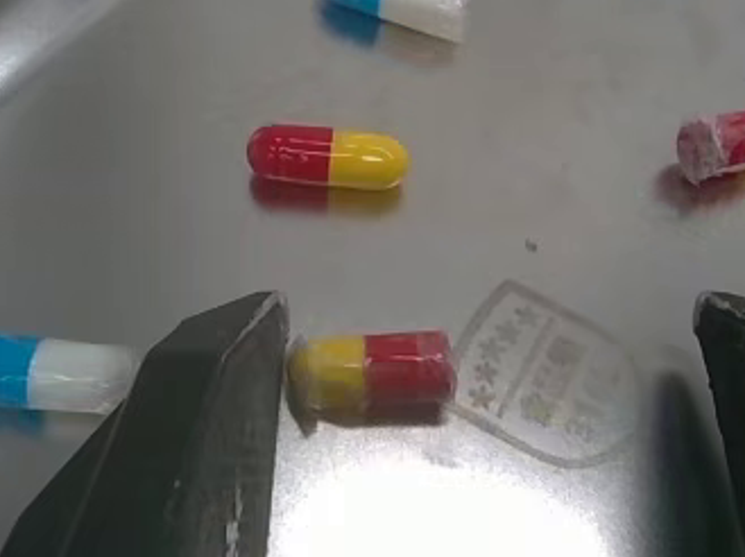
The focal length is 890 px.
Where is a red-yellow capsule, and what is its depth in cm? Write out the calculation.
Location: (293, 155)
Edges: (247, 148), (407, 165)
Apparent span = sqrt((407 - 247)^2 + (165 - 148)^2) = 161 px
Physical span ≈ 2.0 cm
Distance from the camera = focal length * physical span / apparent span = 890 * 2.0 / 161 = 11.1 cm
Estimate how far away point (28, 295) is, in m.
0.10
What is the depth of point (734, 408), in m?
0.10
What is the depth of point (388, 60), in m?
0.13
